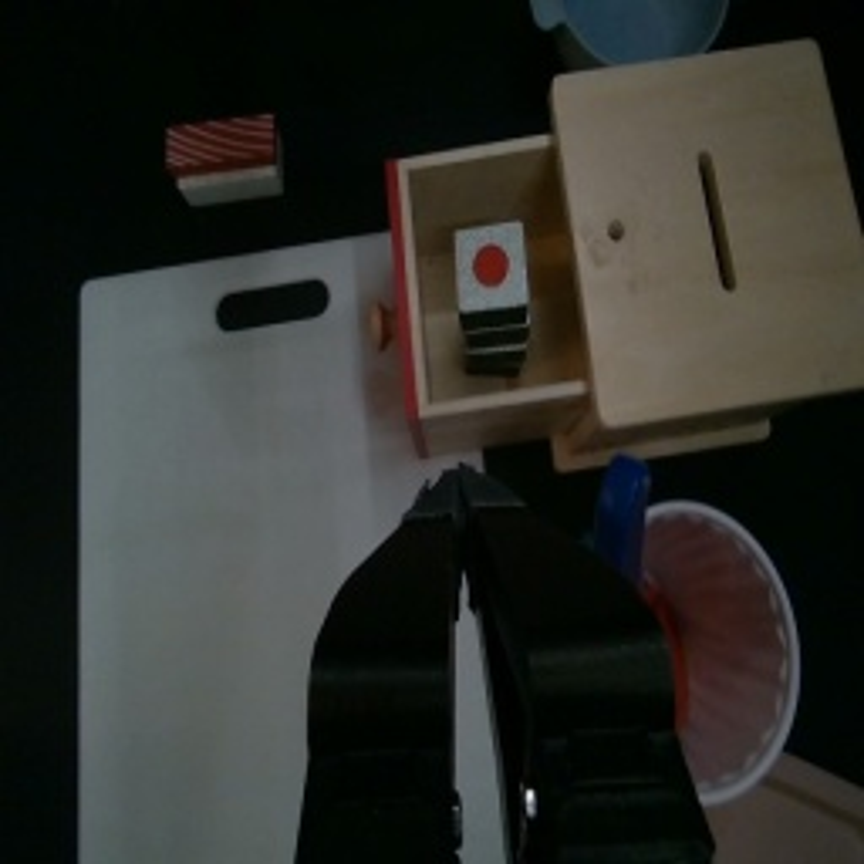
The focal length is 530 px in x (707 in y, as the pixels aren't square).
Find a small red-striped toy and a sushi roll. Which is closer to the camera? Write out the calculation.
Small red-striped toy: pixel (224, 150), depth: about 34.5 cm
Sushi roll: pixel (491, 291), depth: about 27.0 cm
Comparison: 27.0 < 34.5
Closer: sushi roll
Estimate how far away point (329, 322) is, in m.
0.358
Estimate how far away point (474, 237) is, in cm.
27.4
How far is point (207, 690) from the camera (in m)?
0.326
